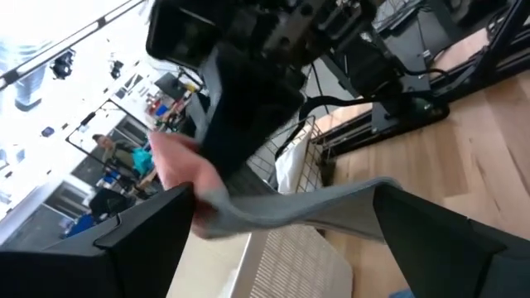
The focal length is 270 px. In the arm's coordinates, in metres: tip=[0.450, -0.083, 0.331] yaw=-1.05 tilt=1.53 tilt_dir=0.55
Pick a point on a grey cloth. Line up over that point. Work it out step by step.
Grey cloth: at (337, 216)
Where the gripper would land: (293, 200)
Error right in the image ~ 0.007 m
Error up in the image ~ 0.005 m (as if seen from straight overhead; perspective puts the point's pixel below the landing spot)
Image right, in the arm's axes = (cos(yaw), sin(yaw)) = (cos(-1.05), sin(-1.05)) = (0.498, -0.867)
Image up, in the arm's axes = (-sin(yaw), cos(yaw)) = (0.867, 0.498)
Move = error right * image right + error up * image up = 0.007 * (0.498, -0.867) + 0.005 * (0.867, 0.498) = (0.008, -0.004) m
Goal = tip + move = (0.450, -0.083) + (0.008, -0.004) = (0.458, -0.087) m
Distance to move = sqrt(0.008**2 + (-0.004)**2) = 0.009 m
Lined up before moving (within 0.02 m)? 0.009 < 0.02, so yes
